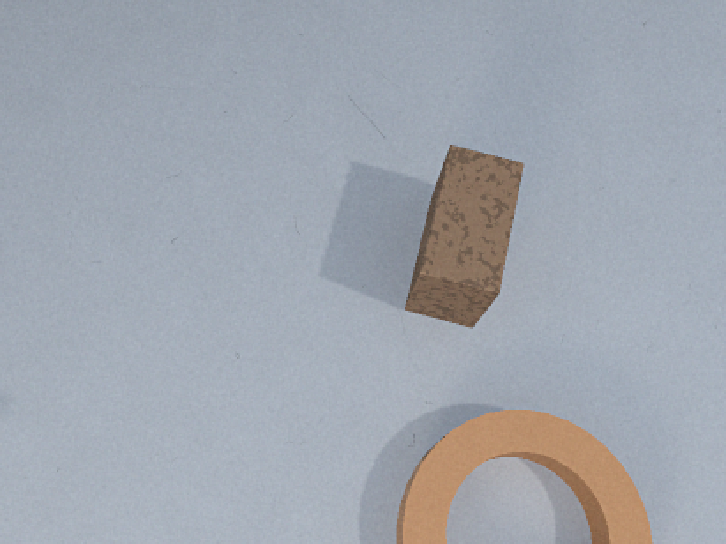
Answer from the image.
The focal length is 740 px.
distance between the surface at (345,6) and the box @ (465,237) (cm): 20
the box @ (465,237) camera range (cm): 35
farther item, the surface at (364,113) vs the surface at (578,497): surface at (364,113)
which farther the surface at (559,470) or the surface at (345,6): surface at (345,6)
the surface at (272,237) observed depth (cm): 41
